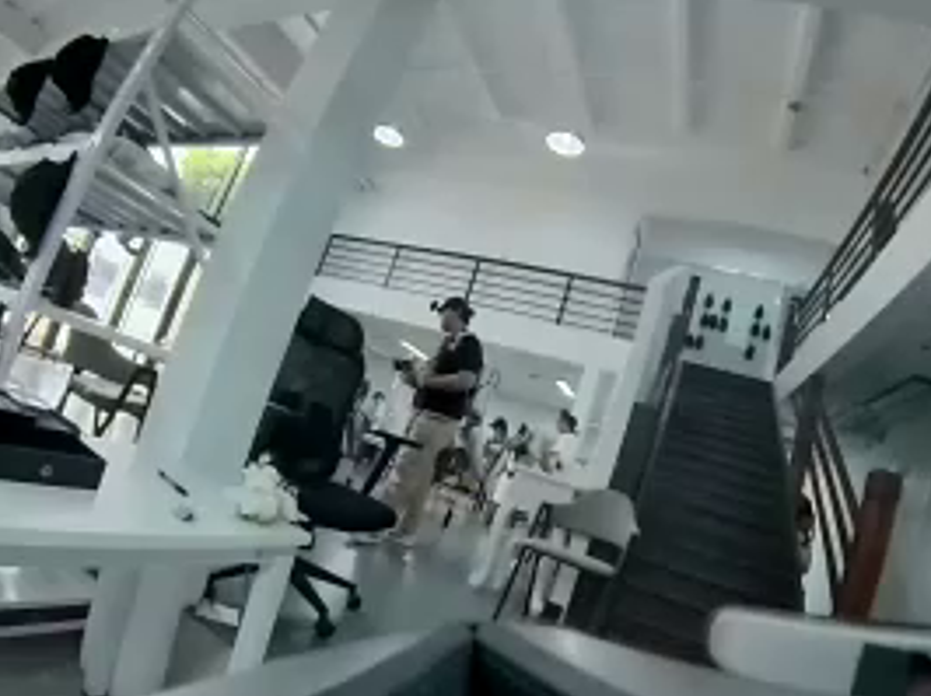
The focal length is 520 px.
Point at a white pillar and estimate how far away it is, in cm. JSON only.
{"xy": [215, 389], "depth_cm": 135.9}
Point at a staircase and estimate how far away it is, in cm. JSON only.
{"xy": [712, 501], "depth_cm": 363.5}
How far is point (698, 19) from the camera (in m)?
4.899
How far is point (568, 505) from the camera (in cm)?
270.9
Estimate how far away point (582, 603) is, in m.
2.611
